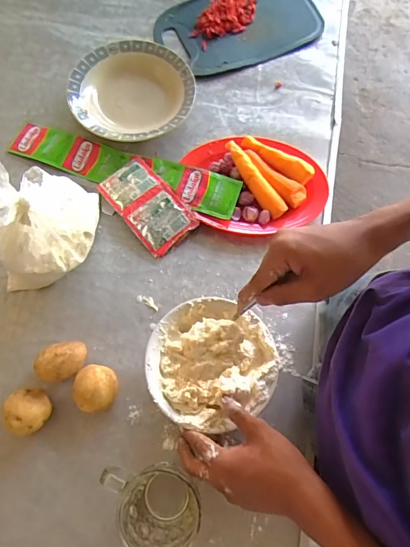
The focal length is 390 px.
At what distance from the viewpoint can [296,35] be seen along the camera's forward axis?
2.298 feet

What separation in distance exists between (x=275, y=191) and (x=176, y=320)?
244mm

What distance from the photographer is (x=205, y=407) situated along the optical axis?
455 millimetres

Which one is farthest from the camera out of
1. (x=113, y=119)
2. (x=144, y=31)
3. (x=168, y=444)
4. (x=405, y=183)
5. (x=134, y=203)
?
(x=405, y=183)

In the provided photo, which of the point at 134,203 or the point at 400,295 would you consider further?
the point at 134,203

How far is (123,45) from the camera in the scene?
64.0 centimetres

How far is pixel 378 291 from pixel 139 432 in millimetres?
324

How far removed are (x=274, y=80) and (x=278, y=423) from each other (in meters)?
0.558

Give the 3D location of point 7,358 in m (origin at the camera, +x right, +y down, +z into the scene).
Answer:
(-0.259, 0.111, 0.512)

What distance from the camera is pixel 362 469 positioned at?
1.060 ft

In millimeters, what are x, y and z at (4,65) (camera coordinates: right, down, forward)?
(-345, -358, 666)

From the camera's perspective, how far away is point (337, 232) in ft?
1.170

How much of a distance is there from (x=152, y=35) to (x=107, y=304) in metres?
0.494

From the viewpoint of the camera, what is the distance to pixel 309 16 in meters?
0.711

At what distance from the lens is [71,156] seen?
1.985 ft

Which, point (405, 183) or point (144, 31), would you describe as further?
point (405, 183)

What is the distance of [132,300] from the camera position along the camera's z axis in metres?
0.541

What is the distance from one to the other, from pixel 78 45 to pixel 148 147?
0.243 m

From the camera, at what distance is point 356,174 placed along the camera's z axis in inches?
57.66

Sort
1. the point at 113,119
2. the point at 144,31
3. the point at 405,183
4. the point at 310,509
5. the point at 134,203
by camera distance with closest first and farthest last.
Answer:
the point at 310,509
the point at 134,203
the point at 113,119
the point at 144,31
the point at 405,183

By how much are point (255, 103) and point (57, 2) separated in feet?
1.340

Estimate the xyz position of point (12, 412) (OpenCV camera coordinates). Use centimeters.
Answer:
(-22.3, 16.1, 45.2)

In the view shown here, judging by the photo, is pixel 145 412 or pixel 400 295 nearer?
pixel 400 295
